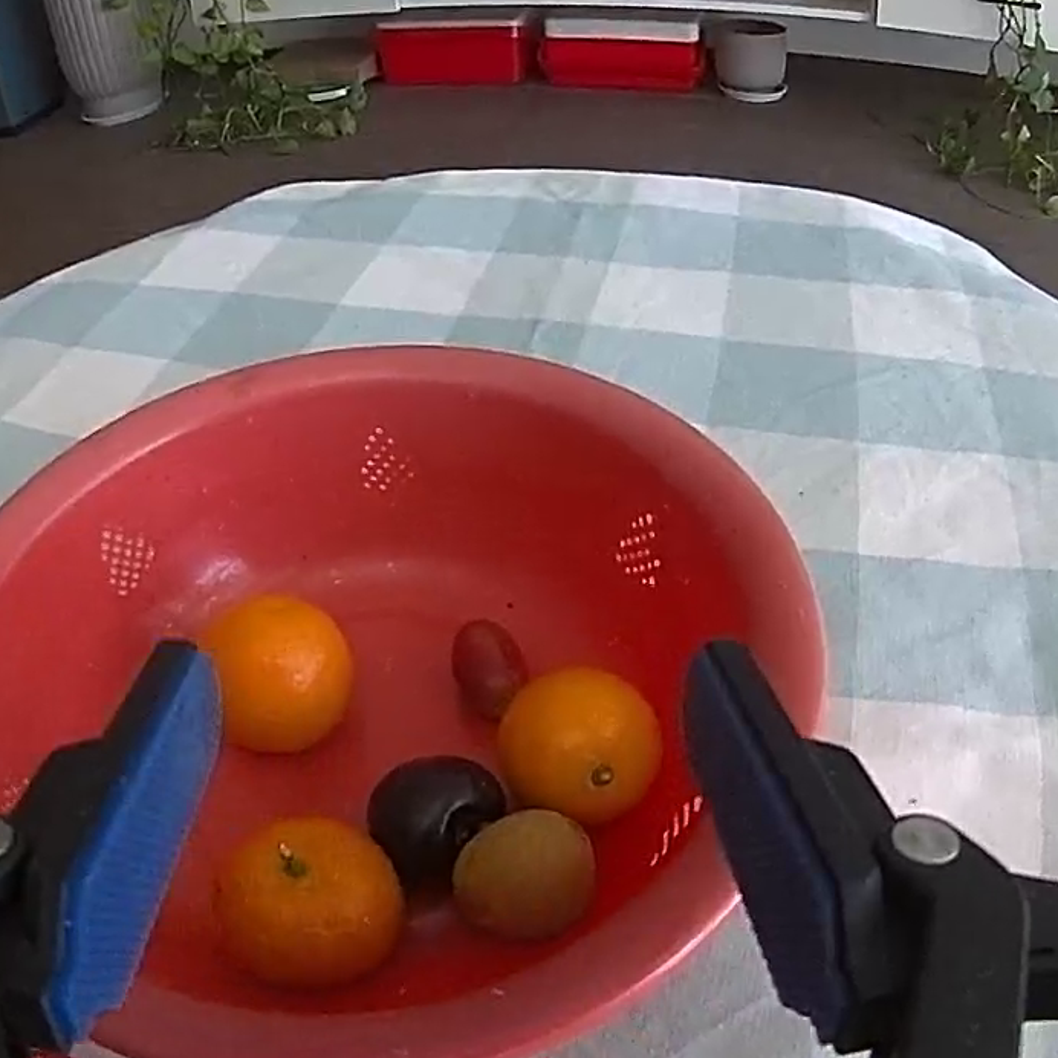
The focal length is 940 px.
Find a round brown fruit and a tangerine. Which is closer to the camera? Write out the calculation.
Round brown fruit: pixel (523, 878), depth ≈ 16.7 cm
Tangerine: pixel (277, 650), depth ≈ 20.9 cm
Comparison: 16.7 < 20.9
Answer: round brown fruit
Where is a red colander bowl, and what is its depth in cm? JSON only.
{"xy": [413, 491], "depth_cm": 26.7}
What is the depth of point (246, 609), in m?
0.217
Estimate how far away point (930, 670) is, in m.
0.221
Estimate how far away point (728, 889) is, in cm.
13.1
